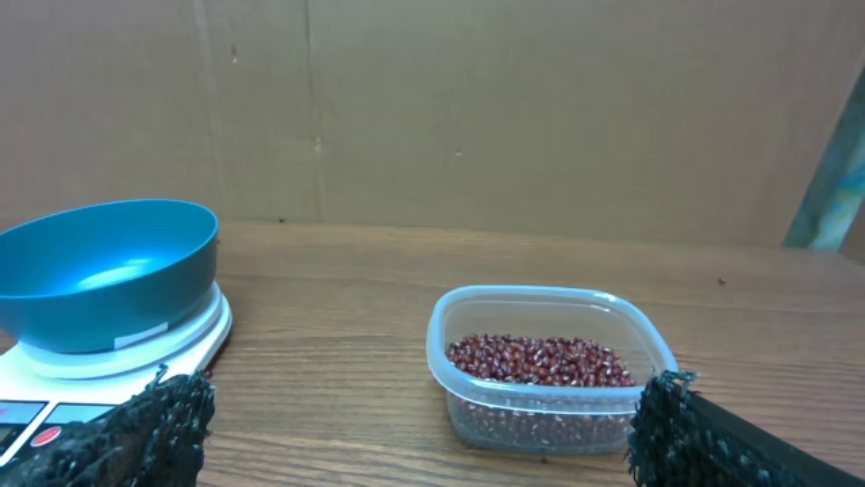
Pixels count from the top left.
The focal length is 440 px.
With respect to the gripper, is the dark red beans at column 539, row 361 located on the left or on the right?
right
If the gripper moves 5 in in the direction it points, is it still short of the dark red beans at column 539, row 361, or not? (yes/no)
yes
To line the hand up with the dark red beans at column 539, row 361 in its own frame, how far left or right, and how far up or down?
right: 8.0 cm, down: 14.0 cm
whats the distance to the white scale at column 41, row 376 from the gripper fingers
36.1 cm
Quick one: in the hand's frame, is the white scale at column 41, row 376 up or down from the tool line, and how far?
down: 14.8 cm
